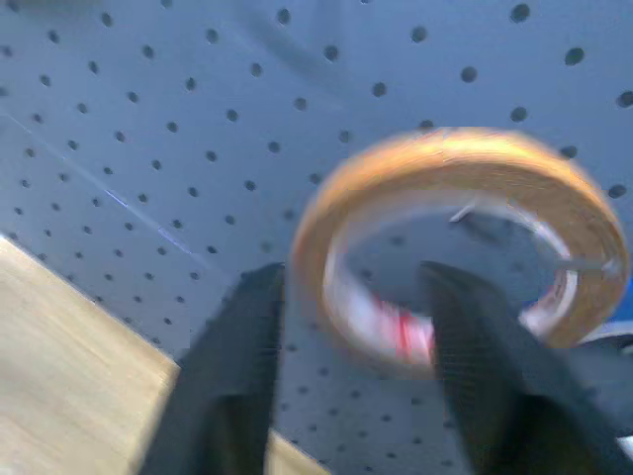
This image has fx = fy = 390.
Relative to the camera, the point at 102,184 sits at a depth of 237 mm.
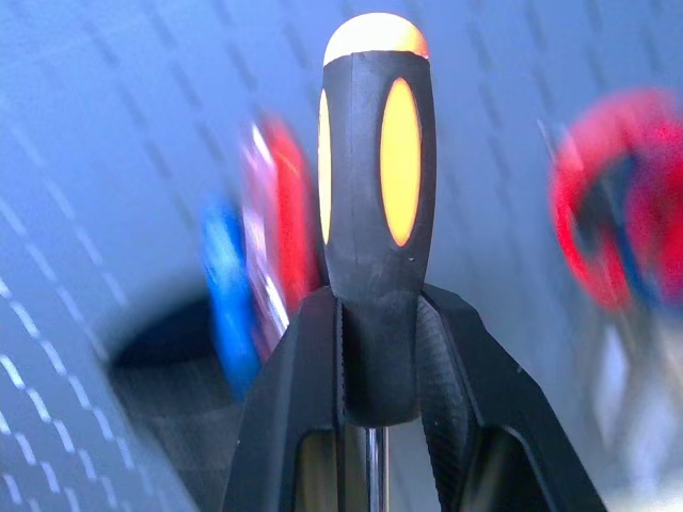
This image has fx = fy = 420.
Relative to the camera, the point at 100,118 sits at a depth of 223 mm.
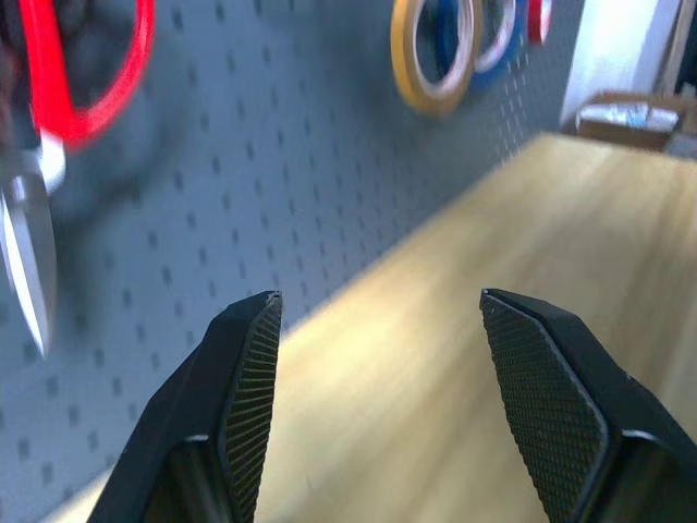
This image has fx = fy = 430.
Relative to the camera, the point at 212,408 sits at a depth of 62 mm.
